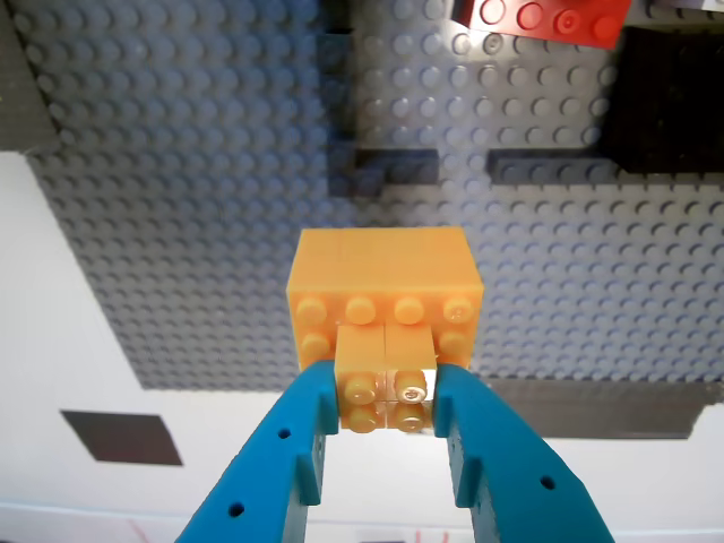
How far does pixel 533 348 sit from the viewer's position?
0.537ft

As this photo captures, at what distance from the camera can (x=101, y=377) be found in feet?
0.62

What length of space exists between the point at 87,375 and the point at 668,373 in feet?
0.86

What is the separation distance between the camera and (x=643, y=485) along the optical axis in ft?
0.75

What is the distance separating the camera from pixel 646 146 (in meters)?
0.10

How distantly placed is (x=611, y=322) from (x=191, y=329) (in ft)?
0.56

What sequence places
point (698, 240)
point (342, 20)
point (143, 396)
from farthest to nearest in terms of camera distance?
point (143, 396) > point (698, 240) > point (342, 20)

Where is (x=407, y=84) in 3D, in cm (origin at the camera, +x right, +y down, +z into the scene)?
(1.2, -5.1, 11.0)

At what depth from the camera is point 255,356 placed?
173 millimetres

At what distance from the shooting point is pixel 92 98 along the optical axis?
0.12 metres

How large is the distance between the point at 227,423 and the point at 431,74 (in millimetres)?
186

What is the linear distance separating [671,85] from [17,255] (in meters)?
0.21

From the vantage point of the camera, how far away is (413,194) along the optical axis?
5.05 inches

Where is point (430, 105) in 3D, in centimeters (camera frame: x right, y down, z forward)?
(1.9, -4.6, 11.2)

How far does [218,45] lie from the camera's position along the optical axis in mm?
106

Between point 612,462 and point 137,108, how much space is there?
0.886 feet

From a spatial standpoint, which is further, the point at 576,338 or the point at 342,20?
the point at 576,338

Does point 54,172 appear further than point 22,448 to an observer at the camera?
No

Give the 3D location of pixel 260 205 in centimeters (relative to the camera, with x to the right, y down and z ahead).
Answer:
(-3.5, -2.1, 13.2)

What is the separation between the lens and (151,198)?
13.2cm

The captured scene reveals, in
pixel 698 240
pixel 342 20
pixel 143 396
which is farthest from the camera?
pixel 143 396

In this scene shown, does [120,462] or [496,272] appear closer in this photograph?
[496,272]

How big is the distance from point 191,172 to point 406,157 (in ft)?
0.22
